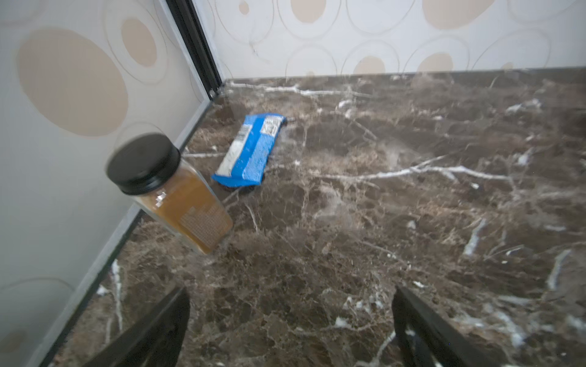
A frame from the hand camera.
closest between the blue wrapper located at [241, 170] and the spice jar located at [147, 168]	The spice jar
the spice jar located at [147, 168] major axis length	11cm
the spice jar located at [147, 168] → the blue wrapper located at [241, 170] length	12cm
